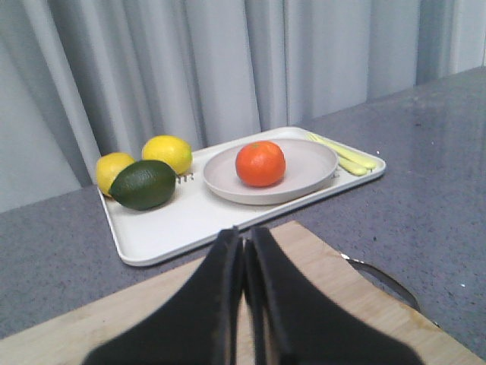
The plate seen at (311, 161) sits 58.3 centimeters from the camera.
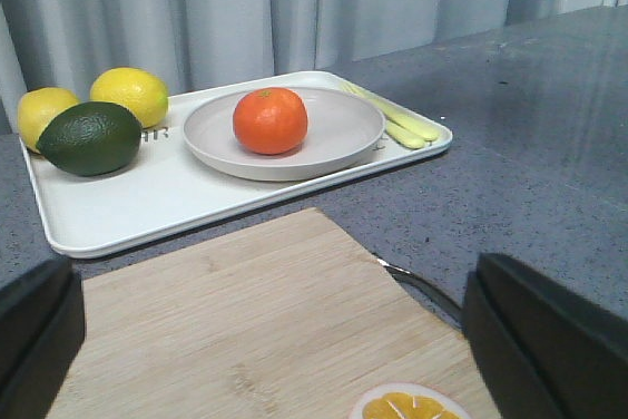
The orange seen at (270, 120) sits 48.2 centimeters from the camera.
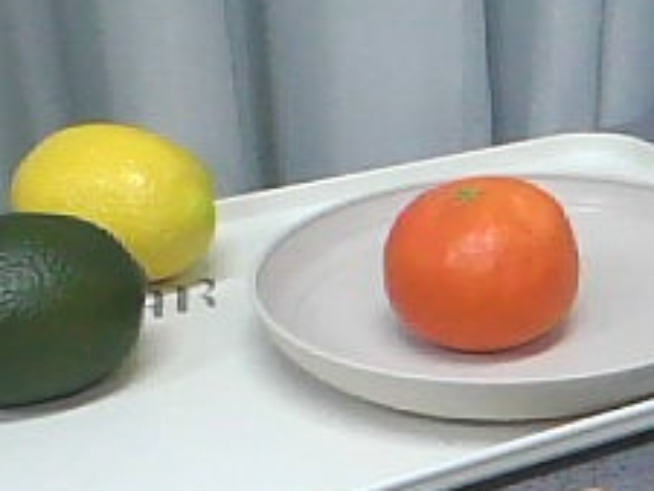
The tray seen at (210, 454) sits 45.5 centimeters from the camera.
